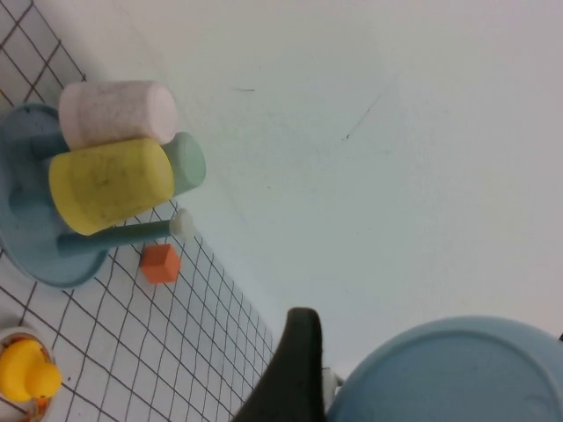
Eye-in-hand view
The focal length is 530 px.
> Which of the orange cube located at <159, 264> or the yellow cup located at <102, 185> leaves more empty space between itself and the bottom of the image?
the yellow cup
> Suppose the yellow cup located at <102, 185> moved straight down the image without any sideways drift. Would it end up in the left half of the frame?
yes
